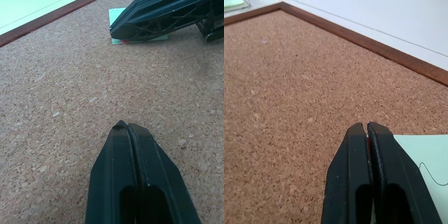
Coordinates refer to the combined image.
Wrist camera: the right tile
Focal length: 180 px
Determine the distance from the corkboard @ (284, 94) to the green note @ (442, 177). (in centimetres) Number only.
11.4
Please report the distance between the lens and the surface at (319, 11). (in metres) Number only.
0.279
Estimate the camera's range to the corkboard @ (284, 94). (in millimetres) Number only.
136
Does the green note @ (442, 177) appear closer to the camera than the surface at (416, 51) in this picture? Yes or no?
yes
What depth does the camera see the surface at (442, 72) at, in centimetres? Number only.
14.8
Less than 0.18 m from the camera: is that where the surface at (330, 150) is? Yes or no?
yes
